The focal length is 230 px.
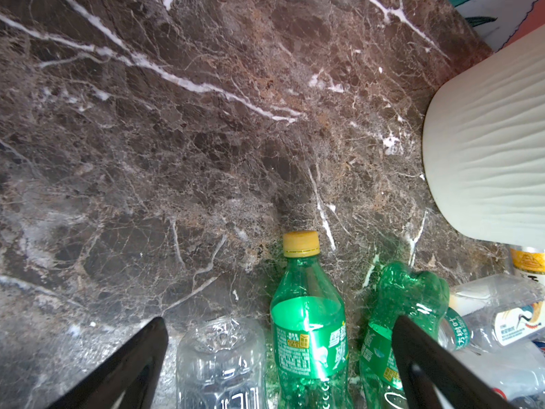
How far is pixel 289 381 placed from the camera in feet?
0.57

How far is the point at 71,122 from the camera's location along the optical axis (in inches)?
6.74

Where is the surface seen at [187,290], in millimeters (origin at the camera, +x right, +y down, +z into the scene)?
(-70, 66, 194)

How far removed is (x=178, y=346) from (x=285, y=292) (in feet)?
0.31

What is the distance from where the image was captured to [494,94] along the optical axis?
0.714 ft

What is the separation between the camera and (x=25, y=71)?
0.536 ft

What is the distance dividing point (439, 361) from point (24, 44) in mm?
287

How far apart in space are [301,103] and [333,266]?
16.3 centimetres

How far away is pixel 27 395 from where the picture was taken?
159 mm

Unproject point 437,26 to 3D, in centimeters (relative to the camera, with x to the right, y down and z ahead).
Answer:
(23.5, -23.6, 31.2)

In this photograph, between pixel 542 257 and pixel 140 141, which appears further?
pixel 542 257

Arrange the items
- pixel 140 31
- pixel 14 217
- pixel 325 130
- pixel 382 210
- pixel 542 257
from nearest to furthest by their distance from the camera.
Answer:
pixel 14 217
pixel 140 31
pixel 325 130
pixel 382 210
pixel 542 257

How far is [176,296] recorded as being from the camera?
0.19 metres

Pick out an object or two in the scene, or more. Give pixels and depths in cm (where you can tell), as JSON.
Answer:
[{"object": "green bottle", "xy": [305, 319], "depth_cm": 17.0}, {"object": "clear bottle", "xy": [220, 357]}]

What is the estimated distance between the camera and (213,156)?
0.20m

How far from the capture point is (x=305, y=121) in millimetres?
237

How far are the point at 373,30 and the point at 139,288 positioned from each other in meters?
0.36

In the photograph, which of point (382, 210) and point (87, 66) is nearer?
point (87, 66)
